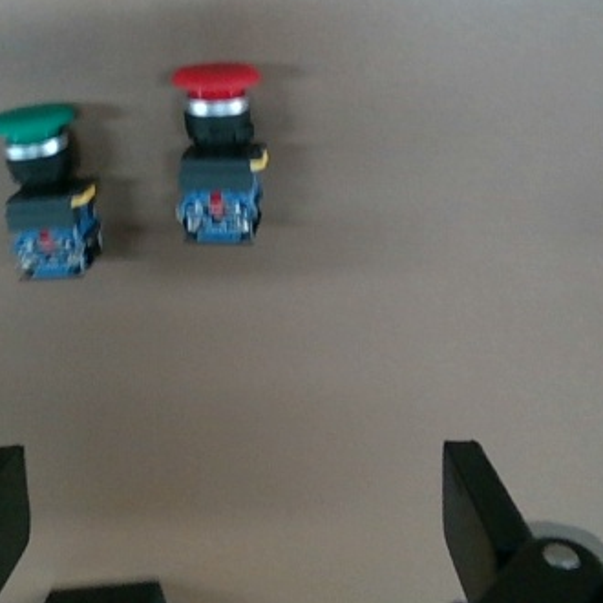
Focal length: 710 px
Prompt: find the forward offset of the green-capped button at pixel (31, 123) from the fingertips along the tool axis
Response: ~16.0 cm

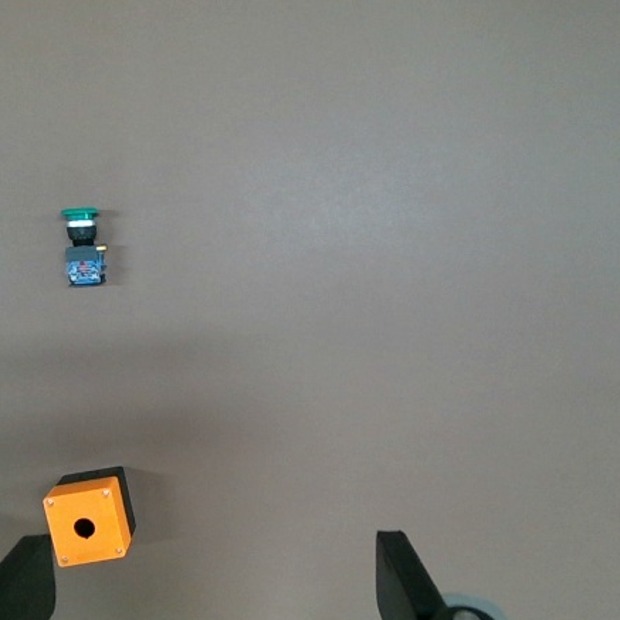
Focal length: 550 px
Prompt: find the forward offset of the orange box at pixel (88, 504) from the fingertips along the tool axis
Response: ~38.8 cm

